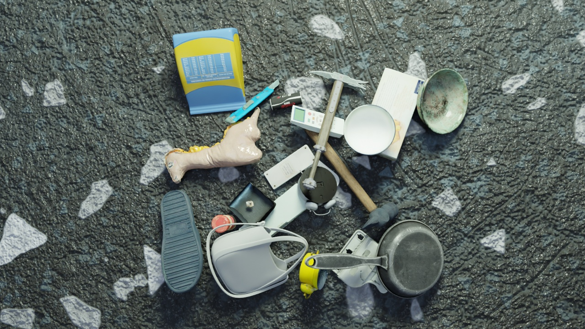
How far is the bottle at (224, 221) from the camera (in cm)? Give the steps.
Edge pixels: (211, 225), (235, 225)
Real span ~ 6.0 cm
Span in the image = 235 - 211 = 24 px
Focal length ~ 420 px
Depth = focal length * real span / span in the image = 420 * 6.0 / 24 = 105.0 cm
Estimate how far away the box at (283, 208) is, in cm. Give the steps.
Edge pixels: (264, 225), (303, 195)
Real span ~ 12.4 cm
Span in the image = sqrt((303 - 264)**2 + (225 - 195)**2) = 49 px
Depth = focal length * real span / span in the image = 420 * 12.4 / 49 = 106.3 cm
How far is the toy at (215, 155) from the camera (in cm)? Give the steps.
Edge pixels: (170, 177), (260, 132)
Real span ~ 25.9 cm
Span in the image = sqrt((260 - 170)**2 + (177 - 132)**2) = 101 px
Depth = focal length * real span / span in the image = 420 * 25.9 / 101 = 107.7 cm
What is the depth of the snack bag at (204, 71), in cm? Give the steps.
Edge pixels: (205, 30), (215, 112)
Real span ~ 21.3 cm
Span in the image = sqrt((215 - 205)**2 + (112 - 30)**2) = 83 px
Depth = focal length * real span / span in the image = 420 * 21.3 / 83 = 107.8 cm
